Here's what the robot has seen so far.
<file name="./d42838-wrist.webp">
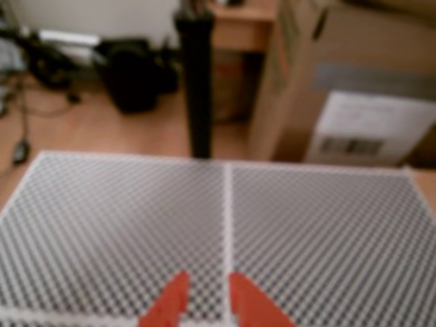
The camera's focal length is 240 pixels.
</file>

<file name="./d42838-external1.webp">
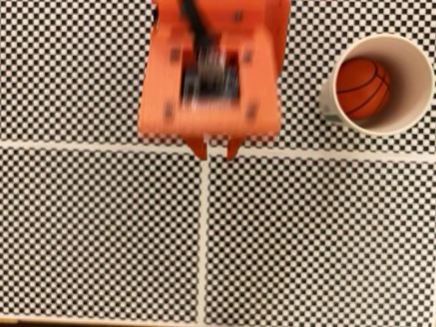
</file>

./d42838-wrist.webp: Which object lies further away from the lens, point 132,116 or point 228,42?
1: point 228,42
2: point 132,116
2: point 132,116

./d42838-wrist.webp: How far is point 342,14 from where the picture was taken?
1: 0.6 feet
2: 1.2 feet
2: 1.2 feet

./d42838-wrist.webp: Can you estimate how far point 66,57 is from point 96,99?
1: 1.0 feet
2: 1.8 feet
1: 1.0 feet

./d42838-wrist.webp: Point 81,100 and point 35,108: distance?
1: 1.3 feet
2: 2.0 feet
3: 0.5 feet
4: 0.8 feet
4: 0.8 feet

